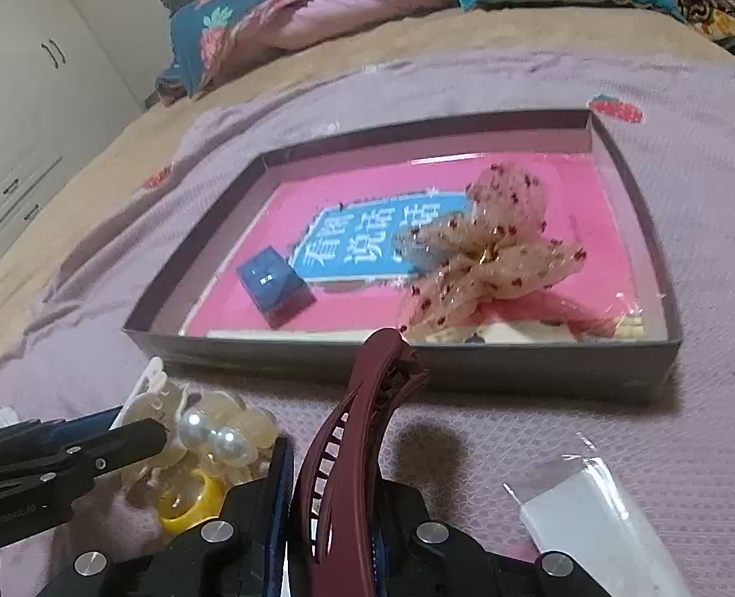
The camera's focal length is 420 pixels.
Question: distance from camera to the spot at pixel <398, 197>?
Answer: Approximately 30.2 centimetres

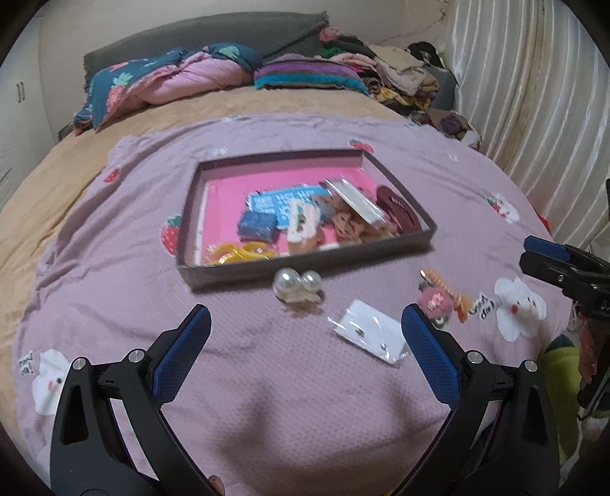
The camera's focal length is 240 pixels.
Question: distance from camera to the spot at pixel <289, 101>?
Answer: Approximately 80.4 centimetres

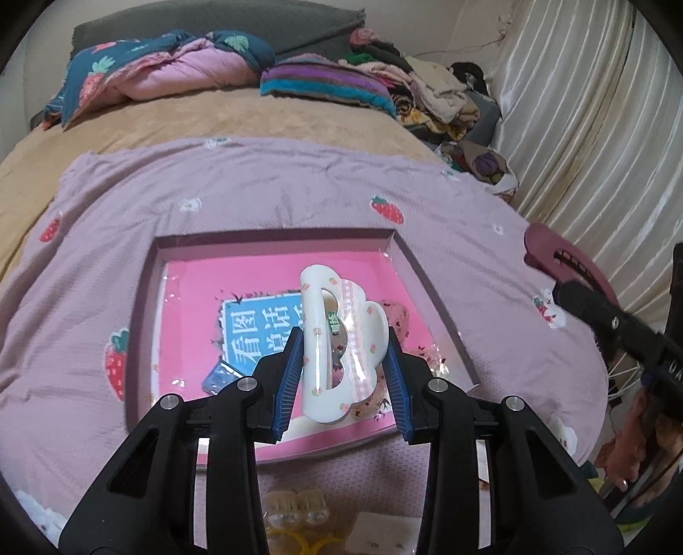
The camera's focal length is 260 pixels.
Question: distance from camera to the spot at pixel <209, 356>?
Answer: Approximately 20.6 centimetres

